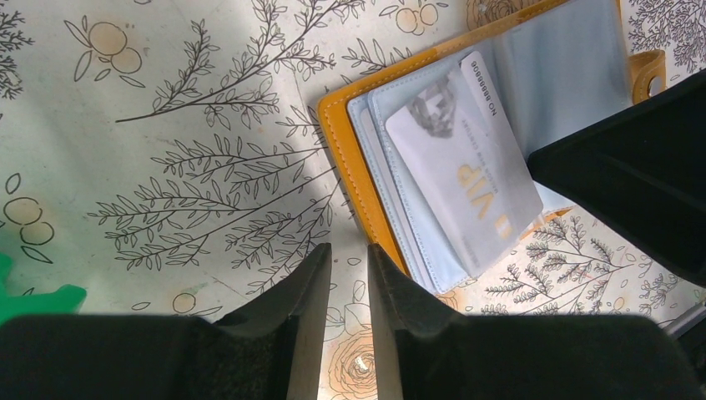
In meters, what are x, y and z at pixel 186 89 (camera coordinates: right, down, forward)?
(-0.057, -0.037, 0.122)

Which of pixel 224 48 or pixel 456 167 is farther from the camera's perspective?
pixel 456 167

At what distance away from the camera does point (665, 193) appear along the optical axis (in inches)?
4.80

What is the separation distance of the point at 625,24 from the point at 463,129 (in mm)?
115

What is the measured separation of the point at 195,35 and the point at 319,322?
10.5 cm

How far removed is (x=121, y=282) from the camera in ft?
0.42

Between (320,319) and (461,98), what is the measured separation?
0.10m

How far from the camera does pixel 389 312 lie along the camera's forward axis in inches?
3.26

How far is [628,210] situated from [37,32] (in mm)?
208

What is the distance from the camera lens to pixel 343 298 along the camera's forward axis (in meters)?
0.16

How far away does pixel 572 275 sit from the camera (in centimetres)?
20.5

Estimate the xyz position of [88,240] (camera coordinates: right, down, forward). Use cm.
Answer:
(-9.0, 1.4, 12.1)

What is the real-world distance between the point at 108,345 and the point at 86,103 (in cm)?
11.2

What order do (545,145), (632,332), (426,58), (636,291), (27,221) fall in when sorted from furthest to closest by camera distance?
(636,291), (545,145), (426,58), (27,221), (632,332)

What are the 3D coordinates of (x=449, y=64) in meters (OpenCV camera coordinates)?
(0.038, -0.053, 0.141)

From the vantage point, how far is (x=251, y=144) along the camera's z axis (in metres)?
0.13

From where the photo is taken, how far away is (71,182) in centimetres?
11.6

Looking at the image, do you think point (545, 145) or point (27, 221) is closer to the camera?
point (27, 221)

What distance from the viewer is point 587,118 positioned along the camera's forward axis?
0.559 feet

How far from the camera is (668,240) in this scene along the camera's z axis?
0.403ft

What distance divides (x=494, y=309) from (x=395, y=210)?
0.09 m

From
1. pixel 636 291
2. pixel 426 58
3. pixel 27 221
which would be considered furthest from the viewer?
pixel 636 291
